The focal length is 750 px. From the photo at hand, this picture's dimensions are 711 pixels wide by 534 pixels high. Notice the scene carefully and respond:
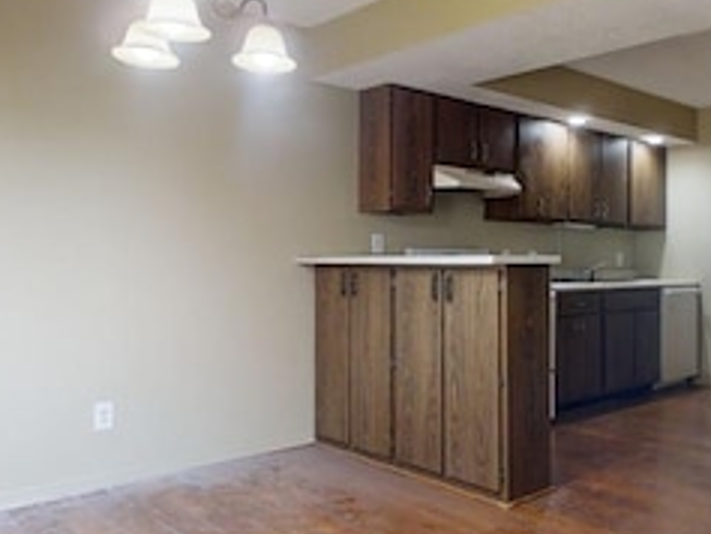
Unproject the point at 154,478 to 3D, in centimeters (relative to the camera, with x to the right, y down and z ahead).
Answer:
(-93, 102, 384)

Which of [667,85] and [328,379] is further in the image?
[667,85]

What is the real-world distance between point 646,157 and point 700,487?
3566 mm

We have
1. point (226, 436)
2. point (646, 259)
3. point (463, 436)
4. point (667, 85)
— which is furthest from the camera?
point (646, 259)

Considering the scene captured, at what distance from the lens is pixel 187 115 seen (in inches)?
156

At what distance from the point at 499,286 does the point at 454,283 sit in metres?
0.29

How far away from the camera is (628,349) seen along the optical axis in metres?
5.23

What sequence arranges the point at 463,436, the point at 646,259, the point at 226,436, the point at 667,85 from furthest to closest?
the point at 646,259 > the point at 667,85 > the point at 226,436 > the point at 463,436

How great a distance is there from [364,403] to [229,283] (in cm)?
96

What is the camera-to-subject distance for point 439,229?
16.3ft

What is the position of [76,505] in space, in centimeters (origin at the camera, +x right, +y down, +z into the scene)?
(-117, 103, 350)

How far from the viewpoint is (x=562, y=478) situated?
355 centimetres

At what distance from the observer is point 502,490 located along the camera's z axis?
10.6 ft

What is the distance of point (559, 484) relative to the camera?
3463 millimetres

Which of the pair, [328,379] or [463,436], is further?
[328,379]

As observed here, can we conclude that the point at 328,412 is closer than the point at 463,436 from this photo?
No

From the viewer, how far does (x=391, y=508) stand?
3249 mm

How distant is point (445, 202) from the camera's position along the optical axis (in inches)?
196

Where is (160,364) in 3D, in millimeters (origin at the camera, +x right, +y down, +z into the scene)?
(-918, 478, 3893)

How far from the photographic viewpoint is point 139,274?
3838 mm

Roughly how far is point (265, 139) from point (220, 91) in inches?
13.7

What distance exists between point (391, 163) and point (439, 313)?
121 cm

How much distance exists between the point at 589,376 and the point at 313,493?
2.33 m
